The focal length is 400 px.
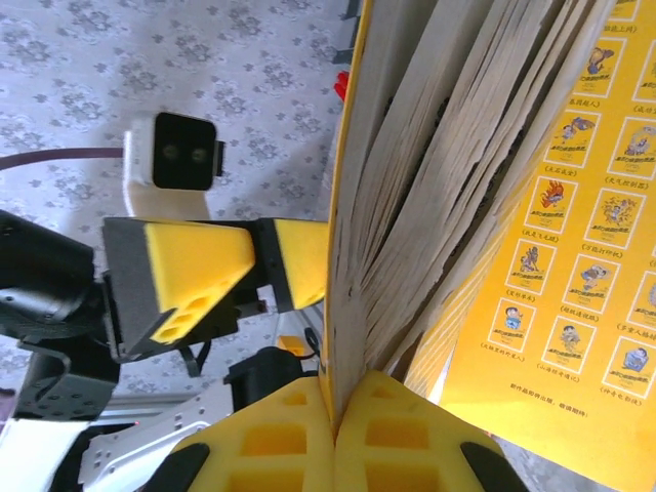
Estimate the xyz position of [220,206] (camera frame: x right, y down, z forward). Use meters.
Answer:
(-0.179, -0.066, 0.662)

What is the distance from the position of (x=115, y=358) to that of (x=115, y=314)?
20mm

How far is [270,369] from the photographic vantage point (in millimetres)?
422

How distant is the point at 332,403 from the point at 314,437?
11 millimetres

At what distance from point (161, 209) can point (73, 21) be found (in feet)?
1.522

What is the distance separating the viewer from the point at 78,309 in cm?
24.3

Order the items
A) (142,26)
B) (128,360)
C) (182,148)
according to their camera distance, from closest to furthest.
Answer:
(128,360)
(182,148)
(142,26)

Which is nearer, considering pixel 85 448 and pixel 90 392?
pixel 90 392

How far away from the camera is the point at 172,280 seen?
0.146 metres

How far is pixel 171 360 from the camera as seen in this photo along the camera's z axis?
0.717 m

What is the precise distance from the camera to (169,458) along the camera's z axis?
0.061 metres

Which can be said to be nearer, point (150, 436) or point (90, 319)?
point (90, 319)

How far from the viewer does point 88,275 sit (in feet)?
0.803

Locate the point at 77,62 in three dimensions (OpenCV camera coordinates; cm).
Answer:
(-33.6, -24.6, 52.7)

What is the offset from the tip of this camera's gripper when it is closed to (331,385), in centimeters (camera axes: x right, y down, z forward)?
(-0.1, -0.9, -1.9)

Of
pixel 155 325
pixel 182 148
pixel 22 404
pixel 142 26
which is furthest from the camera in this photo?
pixel 142 26

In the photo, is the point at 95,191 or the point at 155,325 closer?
the point at 155,325

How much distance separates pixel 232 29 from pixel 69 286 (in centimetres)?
48.7

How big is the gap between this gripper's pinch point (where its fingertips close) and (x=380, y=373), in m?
0.013

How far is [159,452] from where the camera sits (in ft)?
1.359

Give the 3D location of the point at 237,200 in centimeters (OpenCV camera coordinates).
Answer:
(-15.4, -7.7, 66.8)

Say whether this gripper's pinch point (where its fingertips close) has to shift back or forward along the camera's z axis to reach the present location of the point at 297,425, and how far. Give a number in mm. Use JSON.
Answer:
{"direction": "back", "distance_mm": 22}

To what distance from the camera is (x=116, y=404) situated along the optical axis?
66.8cm

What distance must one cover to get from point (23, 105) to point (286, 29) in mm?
378

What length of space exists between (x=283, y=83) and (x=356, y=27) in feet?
0.529

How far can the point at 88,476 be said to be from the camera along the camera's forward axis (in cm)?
42.2

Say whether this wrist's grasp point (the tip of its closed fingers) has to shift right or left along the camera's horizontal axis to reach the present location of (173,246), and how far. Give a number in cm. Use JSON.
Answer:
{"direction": "left", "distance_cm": 5.9}
